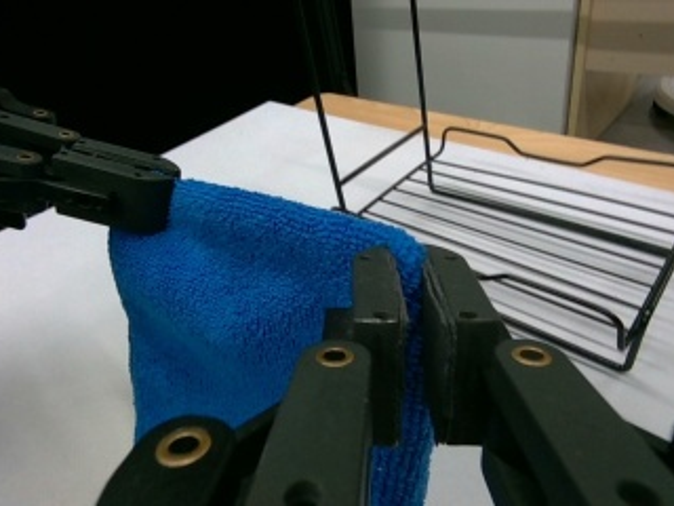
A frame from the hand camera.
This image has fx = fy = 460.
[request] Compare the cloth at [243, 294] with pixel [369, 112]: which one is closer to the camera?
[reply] the cloth at [243, 294]
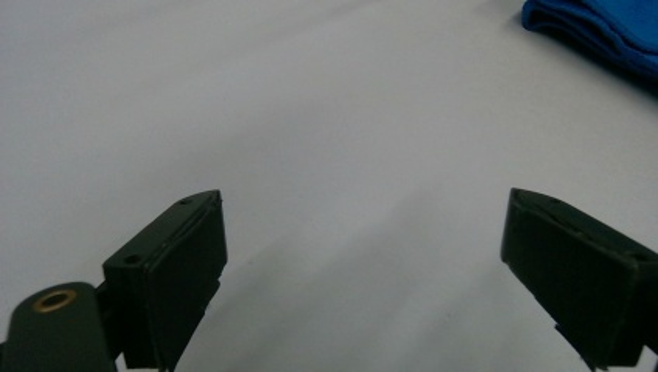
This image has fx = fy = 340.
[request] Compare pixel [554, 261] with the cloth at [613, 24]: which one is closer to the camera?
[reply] pixel [554, 261]
